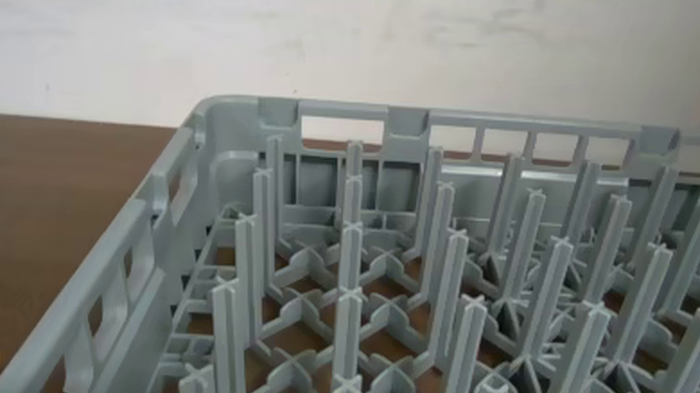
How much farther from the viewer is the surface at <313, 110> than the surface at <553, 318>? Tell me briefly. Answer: 7.8 cm more distance.
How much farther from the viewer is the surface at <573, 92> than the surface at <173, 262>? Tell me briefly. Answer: 26.6 cm more distance.
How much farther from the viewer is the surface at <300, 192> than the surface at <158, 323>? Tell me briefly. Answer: 15.5 cm more distance.
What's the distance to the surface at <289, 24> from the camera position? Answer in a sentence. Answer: It's about 57.8 cm away.
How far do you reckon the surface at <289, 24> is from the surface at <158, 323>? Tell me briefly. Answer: About 36.4 cm.
